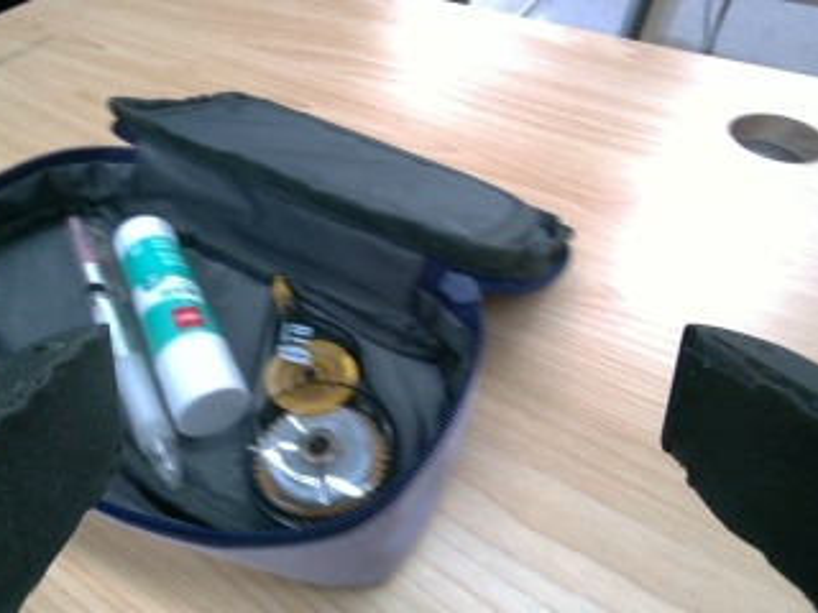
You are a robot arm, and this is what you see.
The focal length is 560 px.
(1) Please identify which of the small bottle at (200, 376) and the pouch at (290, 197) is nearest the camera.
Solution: small bottle
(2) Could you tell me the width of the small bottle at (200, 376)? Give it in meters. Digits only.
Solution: 0.023
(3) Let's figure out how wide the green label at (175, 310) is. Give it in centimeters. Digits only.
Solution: 2.3
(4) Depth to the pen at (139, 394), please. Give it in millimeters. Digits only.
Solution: 189
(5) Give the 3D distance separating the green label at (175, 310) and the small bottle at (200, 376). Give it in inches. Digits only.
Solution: 1.2
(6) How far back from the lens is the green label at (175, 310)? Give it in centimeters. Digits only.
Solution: 19.7
